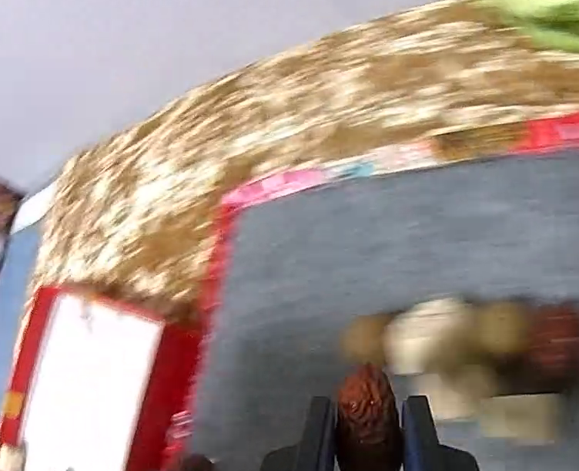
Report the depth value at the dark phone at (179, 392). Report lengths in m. not visible
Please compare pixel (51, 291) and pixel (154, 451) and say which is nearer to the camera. pixel (154, 451)
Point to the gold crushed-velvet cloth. (339, 94)
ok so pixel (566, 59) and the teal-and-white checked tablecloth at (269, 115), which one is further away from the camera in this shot not in the image
